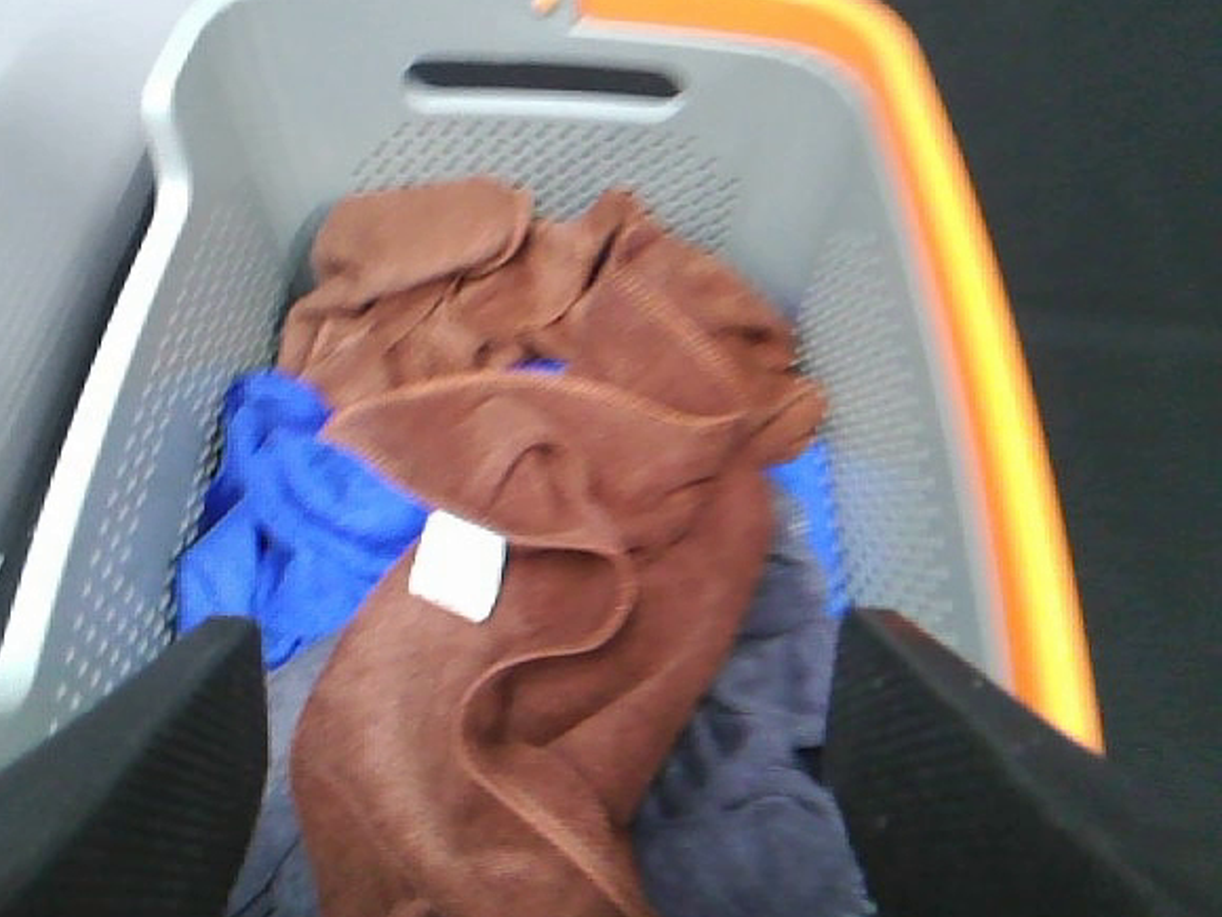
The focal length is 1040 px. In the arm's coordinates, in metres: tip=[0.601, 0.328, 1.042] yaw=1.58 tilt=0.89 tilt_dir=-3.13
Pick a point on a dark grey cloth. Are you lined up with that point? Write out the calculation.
Dark grey cloth: pixel (759, 800)
Where the gripper would land if lowered vertically: (520, 878)
Offset right in the image ≈ 0.076 m
Offset up in the image ≈ 0.027 m
Image right, in the arm's axes = (cos(yaw), sin(yaw)) = (cos(1.58), sin(1.58)) = (-0.009, 1.000)
Image up, in the arm's axes = (-sin(yaw), cos(yaw)) = (-1.000, -0.009)
Move = offset right * image right + offset up * image up = 0.076 * (-0.009, 1.000) + 0.027 * (-1.000, -0.009) = (-0.028, 0.076) m
Goal = tip + move = (0.601, 0.328) + (-0.028, 0.076) = (0.573, 0.404) m
Distance to move = sqrt((-0.028)^2 + 0.076^2) = 0.081 m
Lined up (within 0.02 m)? 0.081 >= 0.02, so no
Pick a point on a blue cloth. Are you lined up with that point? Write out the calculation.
Blue cloth: pixel (285, 511)
Where the gripper would land if lowered vertically: (520, 878)
Offset right in the image ≈ -0.089 m
Offset up in the image ≈ 0.130 m
Image right, in the arm's axes = (cos(yaw), sin(yaw)) = (cos(1.58), sin(1.58)) = (-0.009, 1.000)
Image up, in the arm's axes = (-sin(yaw), cos(yaw)) = (-1.000, -0.009)
Move = offset right * image right + offset up * image up = -0.089 * (-0.009, 1.000) + 0.130 * (-1.000, -0.009) = (-0.129, -0.090) m
Goal = tip + move = (0.601, 0.328) + (-0.129, -0.090) = (0.472, 0.238) m
Distance to move = sqrt((-0.129)^2 + (-0.090)^2) = 0.157 m
Lined up (within 0.02 m)? 0.157 >= 0.02, so no
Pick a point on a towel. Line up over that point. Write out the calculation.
Towel: pixel (569, 483)
Where the gripper would land if lowered vertically: (520, 878)
Offset right in the image ≈ 0.015 m
Offset up in the image ≈ 0.127 m
Image right, in the arm's axes = (cos(yaw), sin(yaw)) = (cos(1.58), sin(1.58)) = (-0.009, 1.000)
Image up, in the arm's axes = (-sin(yaw), cos(yaw)) = (-1.000, -0.009)
Move = offset right * image right + offset up * image up = 0.015 * (-0.009, 1.000) + 0.127 * (-1.000, -0.009) = (-0.127, 0.014) m
Goal = tip + move = (0.601, 0.328) + (-0.127, 0.014) = (0.474, 0.342) m
Distance to move = sqrt((-0.127)^2 + 0.014^2) = 0.128 m
Lined up before the move (within 0.02 m)? 0.128 >= 0.02, so no
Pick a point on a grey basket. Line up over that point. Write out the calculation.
Grey basket: pixel (298, 81)
Where the gripper would land if lowered vertically: (520, 878)
Offset right in the image ≈ -0.095 m
Offset up in the image ≈ 0.296 m
Image right, in the arm's axes = (cos(yaw), sin(yaw)) = (cos(1.58), sin(1.58)) = (-0.009, 1.000)
Image up, in the arm's axes = (-sin(yaw), cos(yaw)) = (-1.000, -0.009)
Move = offset right * image right + offset up * image up = -0.095 * (-0.009, 1.000) + 0.296 * (-1.000, -0.009) = (-0.295, -0.098) m
Goal = tip + move = (0.601, 0.328) + (-0.295, -0.098) = (0.306, 0.230) m
Distance to move = sqrt((-0.295)^2 + (-0.098)^2) = 0.311 m
Lined up before the move (within 0.02 m)? 0.311 >= 0.02, so no
